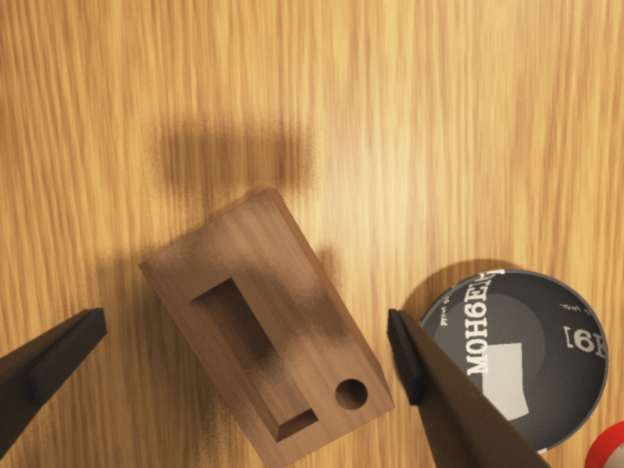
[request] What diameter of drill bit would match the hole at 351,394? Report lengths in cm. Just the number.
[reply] 1.7
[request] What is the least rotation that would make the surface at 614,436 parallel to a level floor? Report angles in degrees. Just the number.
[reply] 90
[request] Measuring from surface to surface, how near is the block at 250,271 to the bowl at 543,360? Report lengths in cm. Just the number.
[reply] 1.1
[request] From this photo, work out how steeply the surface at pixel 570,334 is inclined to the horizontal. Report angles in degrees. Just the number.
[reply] 49
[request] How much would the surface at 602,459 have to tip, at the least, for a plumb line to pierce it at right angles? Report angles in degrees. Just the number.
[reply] 89
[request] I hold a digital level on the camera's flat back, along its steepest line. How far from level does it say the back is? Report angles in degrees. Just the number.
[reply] 6
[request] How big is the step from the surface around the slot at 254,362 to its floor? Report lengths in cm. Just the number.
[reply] 1.7
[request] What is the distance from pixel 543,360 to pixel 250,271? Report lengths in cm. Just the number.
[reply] 18.3
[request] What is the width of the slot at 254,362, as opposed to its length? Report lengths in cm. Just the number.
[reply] 2.5
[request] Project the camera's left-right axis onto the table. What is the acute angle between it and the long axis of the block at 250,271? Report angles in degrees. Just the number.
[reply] 60
